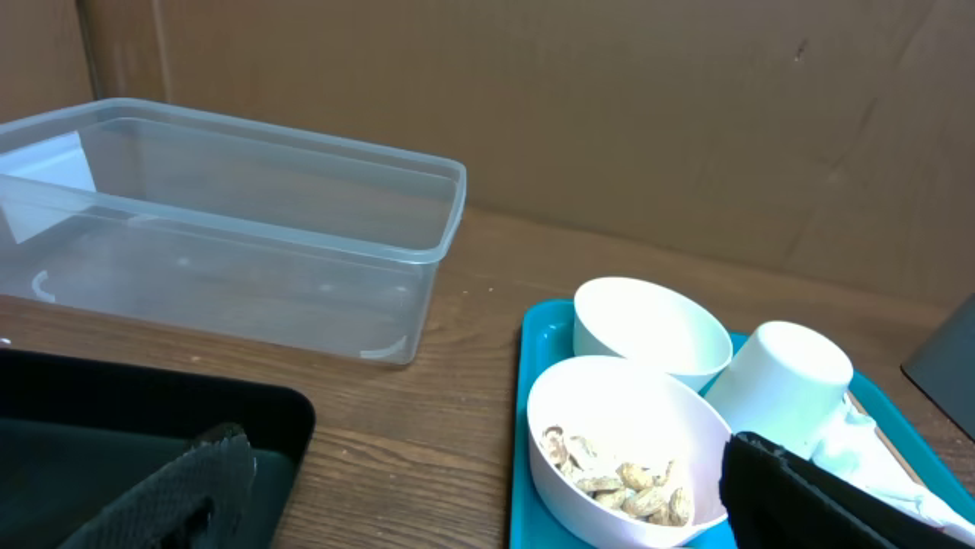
**Question:** Would you say the teal tray seen at <546, 348> is less than 200 mm from the gripper's fingertips? Return a boolean.
**Answer:** False

**Question:** Find: distance between gripper tips and the black tray seen at <99, 418>. No need to be exact.
**Answer:** 265 mm.

